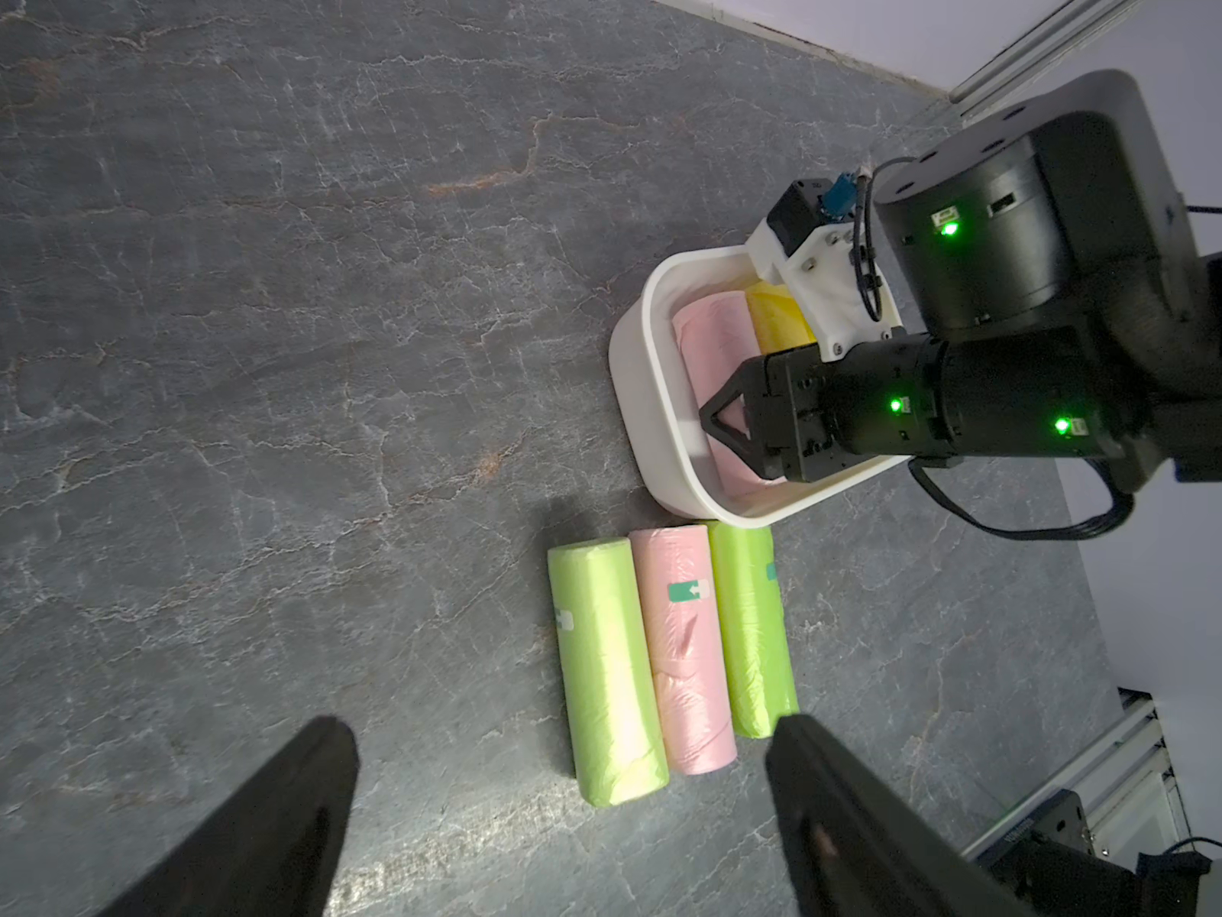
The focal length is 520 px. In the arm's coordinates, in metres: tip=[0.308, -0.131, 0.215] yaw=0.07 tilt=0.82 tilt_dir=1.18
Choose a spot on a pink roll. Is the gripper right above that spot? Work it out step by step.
Pink roll: pixel (671, 552)
Where the gripper would land: (390, 644)
Gap right in the picture ≈ 0.151 m
Gap up in the picture ≈ 0.046 m
Picture right, in the arm's axes = (cos(yaw), sin(yaw)) = (cos(0.07), sin(0.07)) = (0.998, 0.070)
Picture up, in the arm's axes = (-sin(yaw), cos(yaw)) = (-0.070, 0.998)
Move = gap right * picture right + gap up * picture up = 0.151 * (0.998, 0.070) + 0.046 * (-0.070, 0.998) = (0.147, 0.056) m
Goal = tip + move = (0.308, -0.131) + (0.147, 0.056) = (0.455, -0.075) m
Distance to move = sqrt(0.147^2 + 0.056^2) = 0.157 m
Lined up (within 0.02 m)? 0.157 >= 0.02, so no
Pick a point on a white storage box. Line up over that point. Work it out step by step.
White storage box: pixel (651, 380)
Where the gripper would land: (390, 644)
Gap right in the picture ≈ 0.130 m
Gap up in the picture ≈ 0.138 m
Picture right, in the arm's axes = (cos(yaw), sin(yaw)) = (cos(0.07), sin(0.07)) = (0.998, 0.070)
Picture up, in the arm's axes = (-sin(yaw), cos(yaw)) = (-0.070, 0.998)
Move = gap right * picture right + gap up * picture up = 0.130 * (0.998, 0.070) + 0.138 * (-0.070, 0.998) = (0.120, 0.147) m
Goal = tip + move = (0.308, -0.131) + (0.120, 0.147) = (0.428, 0.016) m
Distance to move = sqrt(0.120^2 + 0.147^2) = 0.190 m
Already lined up (within 0.02 m)? 0.190 >= 0.02, so no
